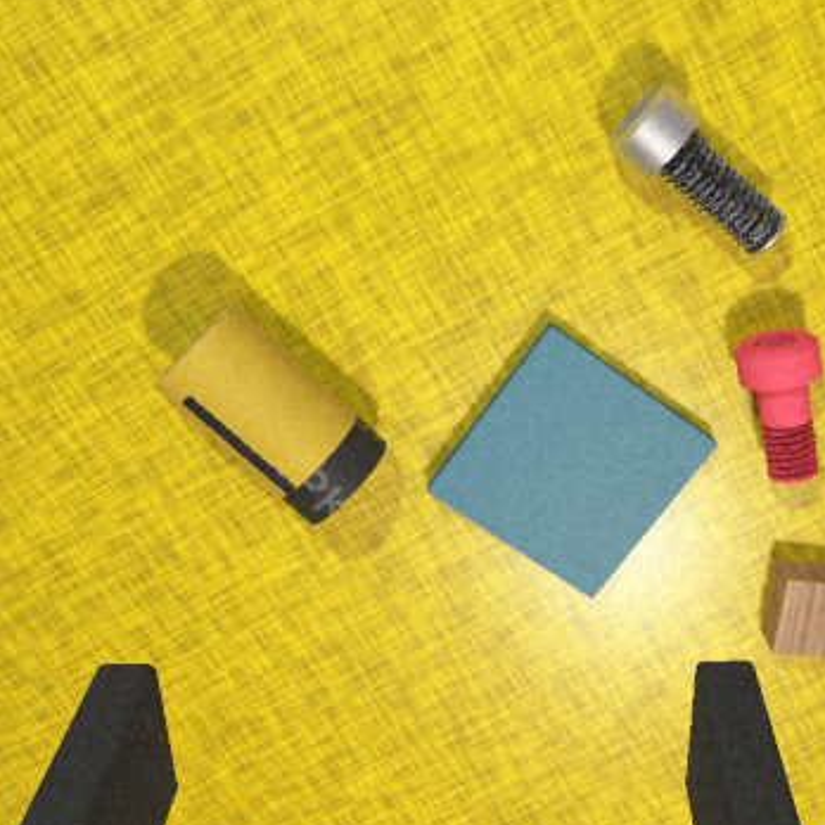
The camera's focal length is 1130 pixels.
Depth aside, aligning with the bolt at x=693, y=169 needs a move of 0.060 m to the right and 0.014 m up.
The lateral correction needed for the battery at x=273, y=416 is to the left.
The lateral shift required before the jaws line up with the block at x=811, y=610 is 0.105 m to the right.
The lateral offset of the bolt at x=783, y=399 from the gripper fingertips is 0.090 m to the right.
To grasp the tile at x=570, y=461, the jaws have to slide right.
